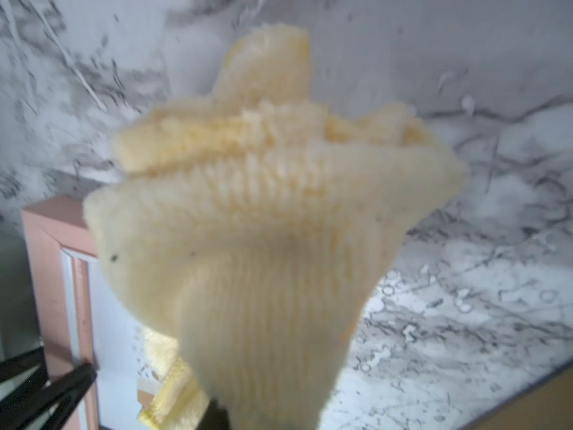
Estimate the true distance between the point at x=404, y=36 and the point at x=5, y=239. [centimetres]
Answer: 23.3 centimetres.
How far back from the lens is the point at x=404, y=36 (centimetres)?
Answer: 8.9 centimetres.
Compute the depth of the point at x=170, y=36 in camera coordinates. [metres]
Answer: 0.093 metres.
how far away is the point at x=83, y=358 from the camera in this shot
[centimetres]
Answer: 13.7 centimetres.
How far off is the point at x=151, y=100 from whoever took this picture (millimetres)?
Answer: 102 millimetres.
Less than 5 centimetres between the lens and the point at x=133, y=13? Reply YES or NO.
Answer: NO.
